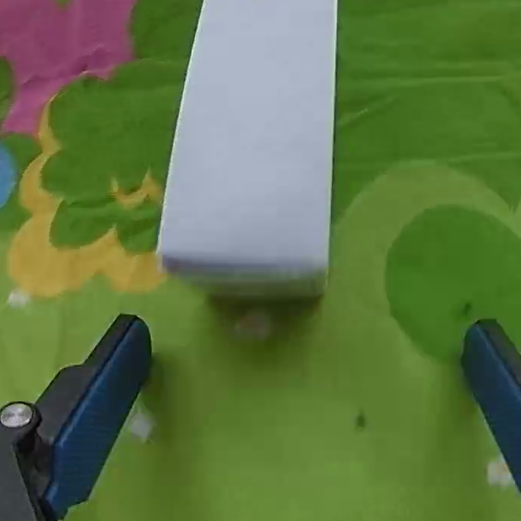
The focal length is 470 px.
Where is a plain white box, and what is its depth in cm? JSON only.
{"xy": [248, 184], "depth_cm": 9.7}
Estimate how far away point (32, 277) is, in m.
0.130
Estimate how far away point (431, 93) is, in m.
0.151
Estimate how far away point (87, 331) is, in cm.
12.0
